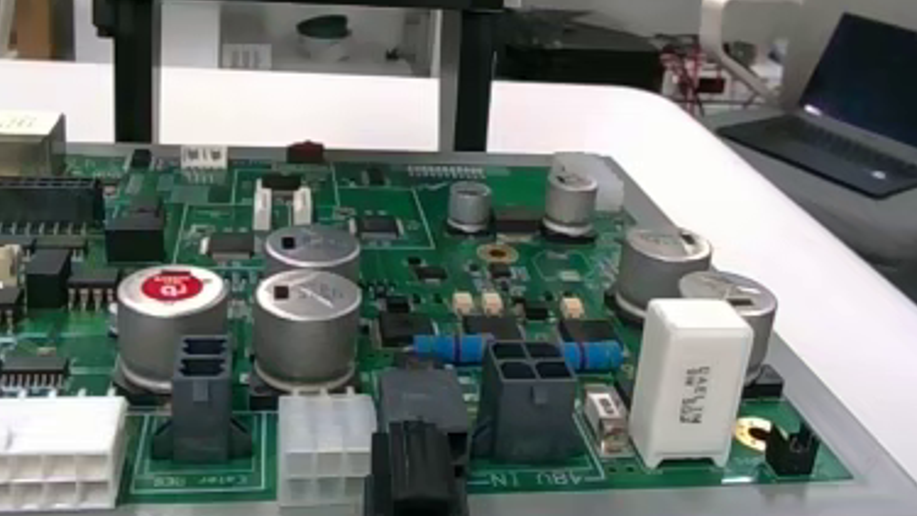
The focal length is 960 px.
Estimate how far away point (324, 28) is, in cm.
303.0
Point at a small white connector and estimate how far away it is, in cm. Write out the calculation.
Position in the image: (314, 446)
Opposite edges: (326, 394), (326, 502)
Size in pixels = 502 - 394 = 108 px
Actual size ≈ 1.6 cm
Distance = focal length · actual size / size in pixels = 960 · 1.6 / 108 = 14.2 cm
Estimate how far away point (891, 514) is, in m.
0.14
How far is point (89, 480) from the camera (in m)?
0.13
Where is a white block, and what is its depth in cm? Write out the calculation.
Position in the image: (690, 382)
Opposite edges: (676, 458), (704, 301)
Size in pixels = √((704 - 676)² + (458 - 301)²) = 159 px
Actual size ≈ 2.5 cm
Distance = focal length · actual size / size in pixels = 960 · 2.5 / 159 = 15.1 cm
